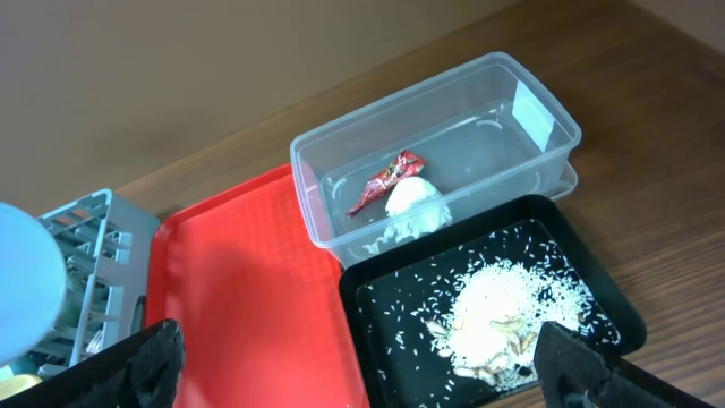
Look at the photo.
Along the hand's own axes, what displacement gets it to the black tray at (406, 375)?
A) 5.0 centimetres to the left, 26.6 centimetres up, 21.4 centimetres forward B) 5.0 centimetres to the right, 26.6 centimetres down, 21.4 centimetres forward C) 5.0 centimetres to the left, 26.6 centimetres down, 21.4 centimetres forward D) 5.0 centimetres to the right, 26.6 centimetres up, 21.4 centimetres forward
B) 5.0 centimetres to the right, 26.6 centimetres down, 21.4 centimetres forward
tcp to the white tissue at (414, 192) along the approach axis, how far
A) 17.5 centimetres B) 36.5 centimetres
B) 36.5 centimetres
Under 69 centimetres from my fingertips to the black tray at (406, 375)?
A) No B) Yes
B) Yes
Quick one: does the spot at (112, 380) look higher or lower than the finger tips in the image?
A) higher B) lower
B) lower
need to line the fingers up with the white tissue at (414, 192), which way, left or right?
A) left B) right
B) right
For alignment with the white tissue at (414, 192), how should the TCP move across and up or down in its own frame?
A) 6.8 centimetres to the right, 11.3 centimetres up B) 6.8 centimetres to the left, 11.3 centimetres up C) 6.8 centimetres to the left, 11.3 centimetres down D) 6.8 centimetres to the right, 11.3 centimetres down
D) 6.8 centimetres to the right, 11.3 centimetres down
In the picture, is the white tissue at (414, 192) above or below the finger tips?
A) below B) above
B) above
